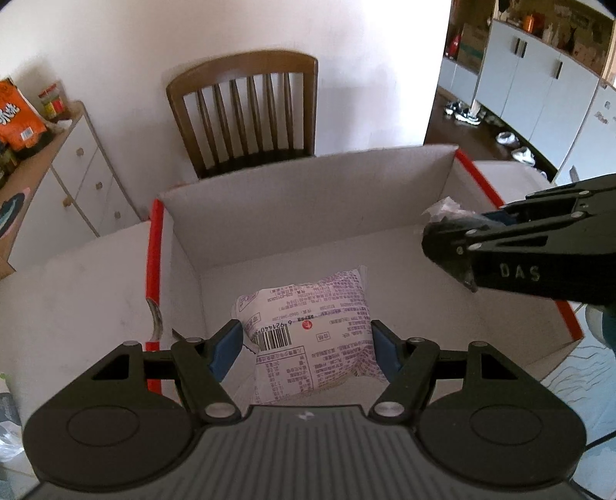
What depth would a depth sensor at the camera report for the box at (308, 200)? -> 254 millimetres
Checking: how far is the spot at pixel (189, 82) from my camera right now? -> 683 millimetres
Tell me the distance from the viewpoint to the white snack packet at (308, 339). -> 127 millimetres
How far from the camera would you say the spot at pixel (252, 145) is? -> 968 millimetres
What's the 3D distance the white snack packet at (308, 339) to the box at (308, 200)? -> 154 millimetres
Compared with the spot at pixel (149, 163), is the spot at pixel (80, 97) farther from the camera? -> No
